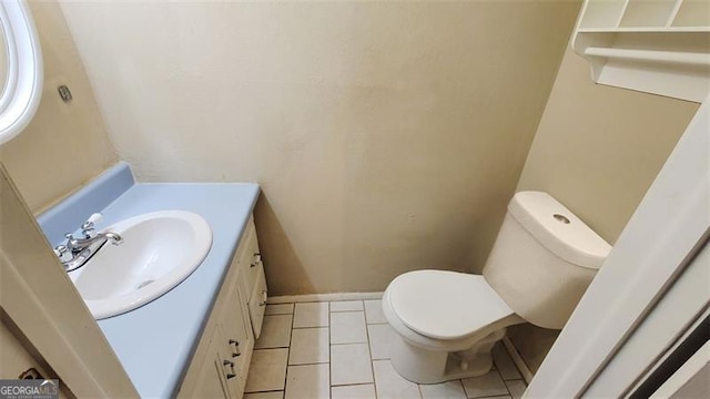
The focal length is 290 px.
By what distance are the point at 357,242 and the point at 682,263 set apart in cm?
125

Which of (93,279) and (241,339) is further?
(241,339)

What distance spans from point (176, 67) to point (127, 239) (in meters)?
0.64

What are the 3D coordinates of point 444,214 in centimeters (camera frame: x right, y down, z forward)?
(45, 8, 149)

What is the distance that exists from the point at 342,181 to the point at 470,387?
113 centimetres

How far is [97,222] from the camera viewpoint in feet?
3.11

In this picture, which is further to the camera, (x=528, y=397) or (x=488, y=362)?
(x=488, y=362)

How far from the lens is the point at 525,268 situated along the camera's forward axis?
110 centimetres

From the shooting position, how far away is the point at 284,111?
3.91 feet

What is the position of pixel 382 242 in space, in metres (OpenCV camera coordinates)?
(0.14, 0.23, 1.55)

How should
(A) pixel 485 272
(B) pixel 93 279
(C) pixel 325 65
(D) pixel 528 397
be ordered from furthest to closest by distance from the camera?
(A) pixel 485 272 → (C) pixel 325 65 → (B) pixel 93 279 → (D) pixel 528 397

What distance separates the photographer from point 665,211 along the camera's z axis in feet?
1.26

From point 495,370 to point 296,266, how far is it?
44.0 inches

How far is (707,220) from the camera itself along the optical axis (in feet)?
1.11

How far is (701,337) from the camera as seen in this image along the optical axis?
361 millimetres

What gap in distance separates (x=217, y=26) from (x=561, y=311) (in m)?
1.57

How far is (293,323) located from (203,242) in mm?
883

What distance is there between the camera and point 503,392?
1.34 meters

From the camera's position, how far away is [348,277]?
1.67 metres

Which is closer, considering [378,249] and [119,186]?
[119,186]

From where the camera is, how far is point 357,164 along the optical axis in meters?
1.33

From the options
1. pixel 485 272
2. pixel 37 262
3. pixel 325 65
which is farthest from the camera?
pixel 485 272

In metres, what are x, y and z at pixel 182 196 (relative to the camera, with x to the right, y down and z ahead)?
(-0.72, -0.01, 1.22)
